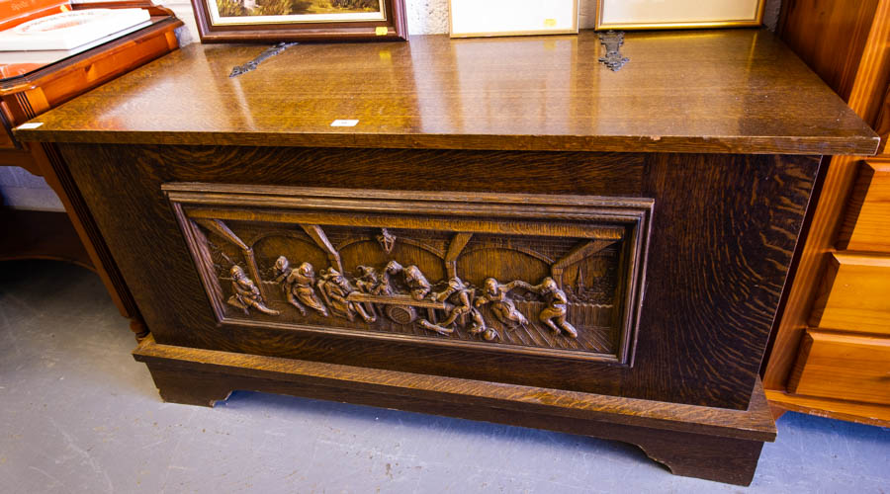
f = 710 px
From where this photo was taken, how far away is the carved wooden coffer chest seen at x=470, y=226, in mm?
875 millimeters, roughly.

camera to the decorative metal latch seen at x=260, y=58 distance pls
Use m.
That's 1.097 meters.

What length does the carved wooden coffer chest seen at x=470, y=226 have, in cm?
It's 99.6 centimeters long.

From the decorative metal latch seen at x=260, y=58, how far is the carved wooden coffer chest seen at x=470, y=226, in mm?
My estimate is 469 millimeters.

